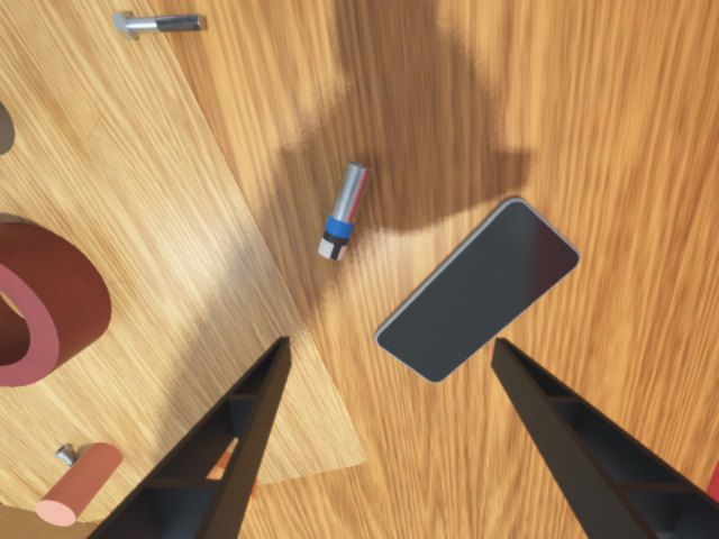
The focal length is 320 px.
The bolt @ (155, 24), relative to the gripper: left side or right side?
left
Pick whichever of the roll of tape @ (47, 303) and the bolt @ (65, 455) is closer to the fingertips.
roll of tape
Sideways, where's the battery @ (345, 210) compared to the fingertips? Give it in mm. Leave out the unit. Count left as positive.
21
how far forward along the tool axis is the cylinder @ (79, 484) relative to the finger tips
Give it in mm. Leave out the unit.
110
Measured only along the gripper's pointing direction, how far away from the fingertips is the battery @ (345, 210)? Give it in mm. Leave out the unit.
118
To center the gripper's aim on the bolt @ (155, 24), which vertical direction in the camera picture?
up
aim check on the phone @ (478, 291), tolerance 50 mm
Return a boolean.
false
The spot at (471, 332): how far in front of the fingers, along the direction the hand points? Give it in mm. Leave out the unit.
127
